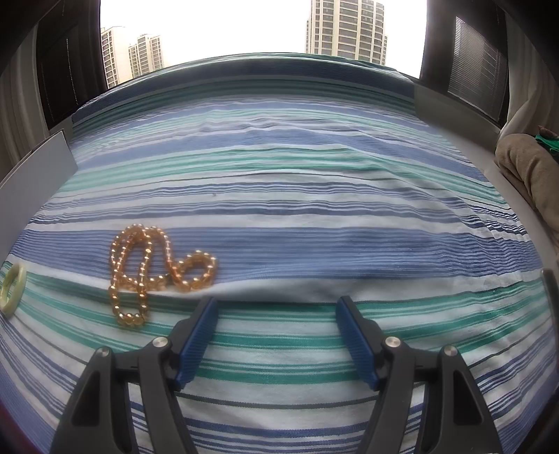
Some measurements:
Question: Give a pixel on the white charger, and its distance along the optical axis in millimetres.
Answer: I don't see any white charger in this image.

Question: How far away from the viewer does the striped sheet at column 279, row 195 sit in millimetres? Answer in a sentence.
Answer: The camera is 187 millimeters from the striped sheet at column 279, row 195.

Question: Give me the depth of the spot at pixel column 184, row 121. Use millimetres. Answer in a sentence.
Answer: The camera is 360 millimeters from the spot at pixel column 184, row 121.

Question: Straight-line distance, the spot at pixel column 237, row 175 to the spot at pixel column 194, row 123 in millimetres? Tell me briefly.
Answer: Looks like 232 millimeters.

